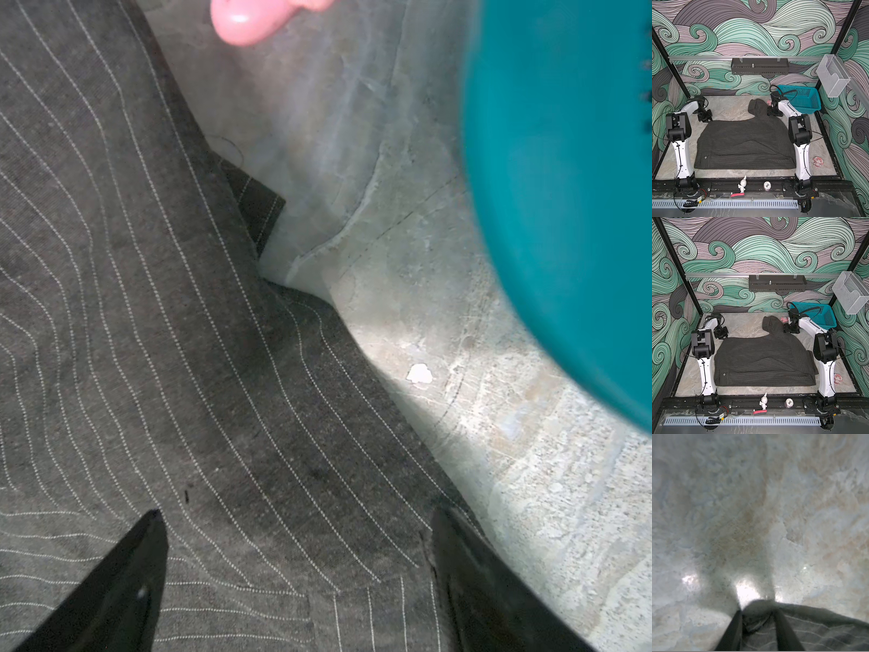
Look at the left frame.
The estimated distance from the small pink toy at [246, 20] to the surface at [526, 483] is 0.18 m.
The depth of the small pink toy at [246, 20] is 0.10 m.
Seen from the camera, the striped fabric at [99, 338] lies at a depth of 0.12 m.
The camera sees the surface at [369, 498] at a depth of 0.14 m.
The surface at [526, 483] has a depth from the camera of 0.15 m.
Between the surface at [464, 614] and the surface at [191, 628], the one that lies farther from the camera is the surface at [191, 628].
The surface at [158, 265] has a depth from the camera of 0.12 m.
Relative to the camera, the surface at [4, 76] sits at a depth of 0.11 m.
